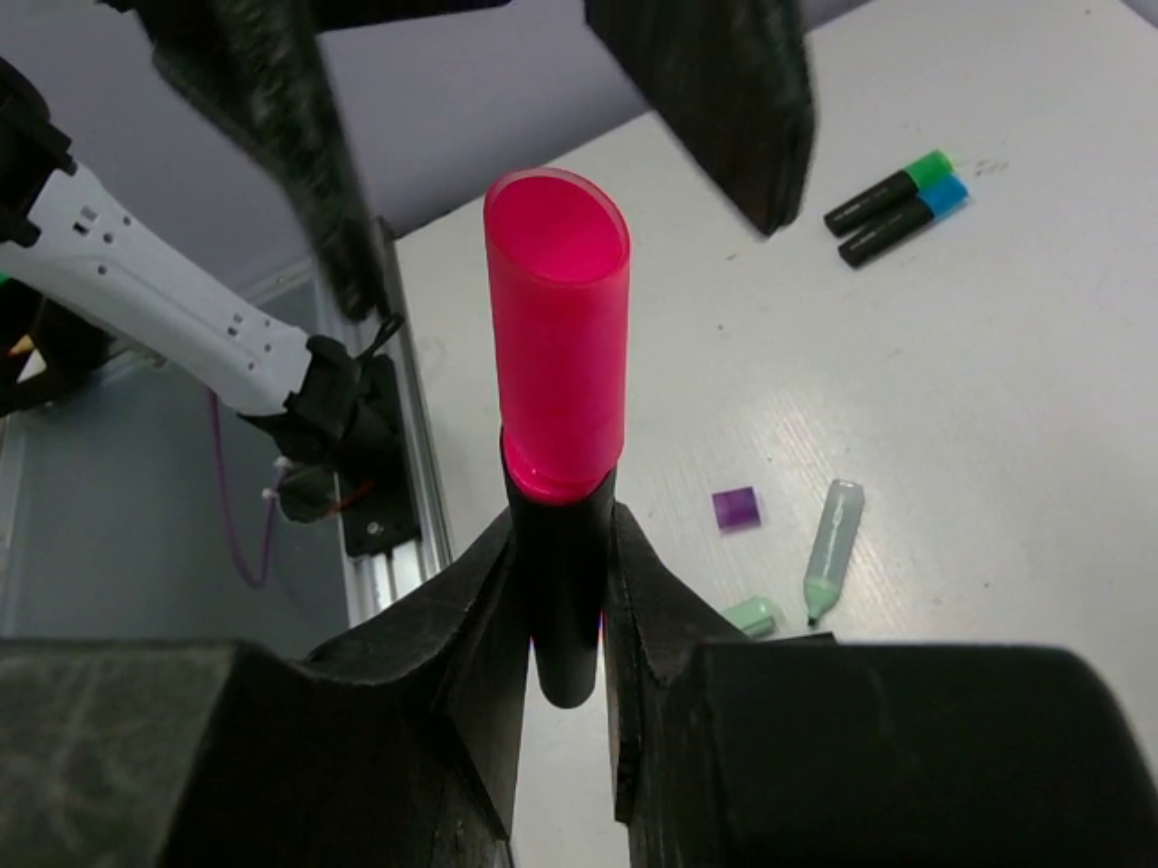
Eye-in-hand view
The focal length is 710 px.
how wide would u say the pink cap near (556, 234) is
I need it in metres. 0.016 metres.
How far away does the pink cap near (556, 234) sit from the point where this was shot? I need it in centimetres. 7.8 centimetres.
